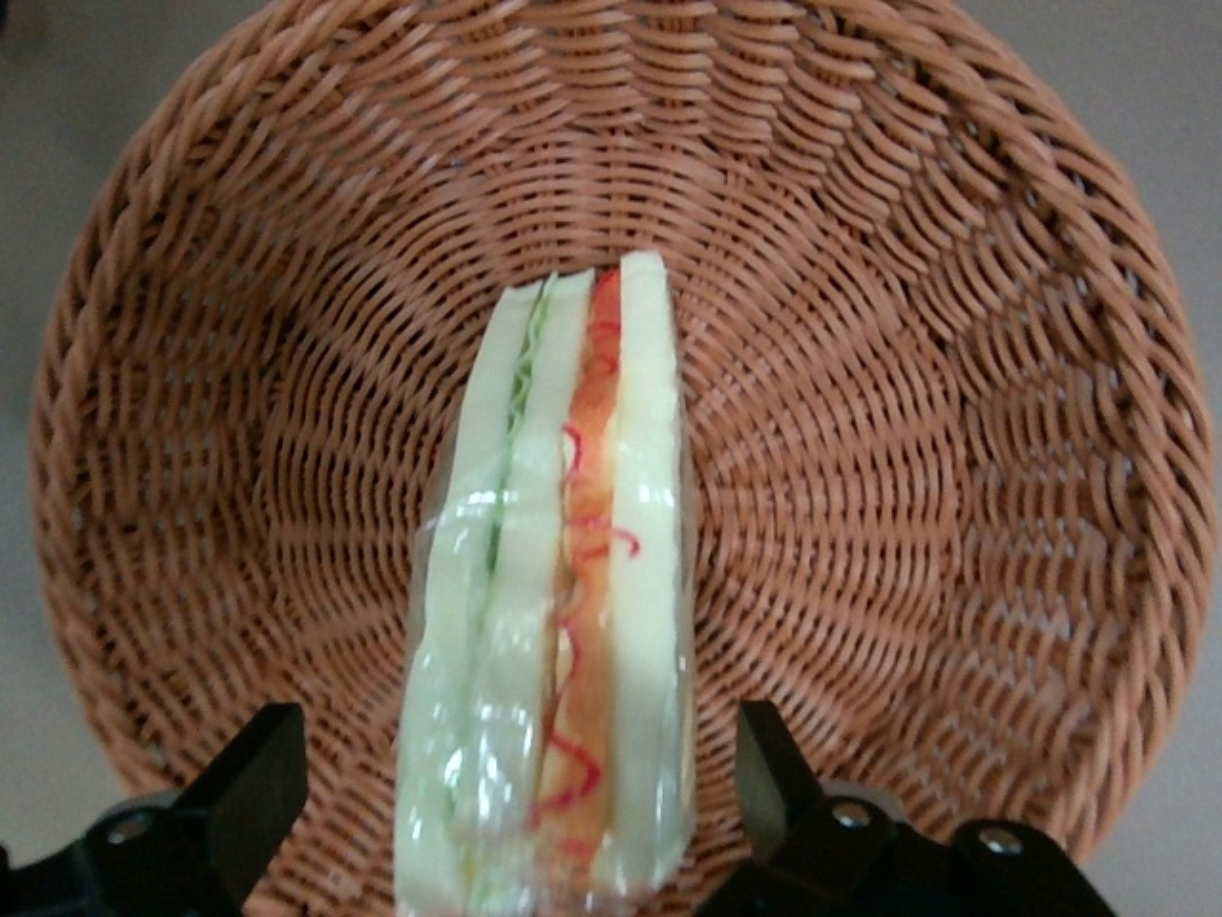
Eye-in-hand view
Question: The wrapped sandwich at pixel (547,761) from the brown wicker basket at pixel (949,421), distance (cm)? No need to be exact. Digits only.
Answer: 15

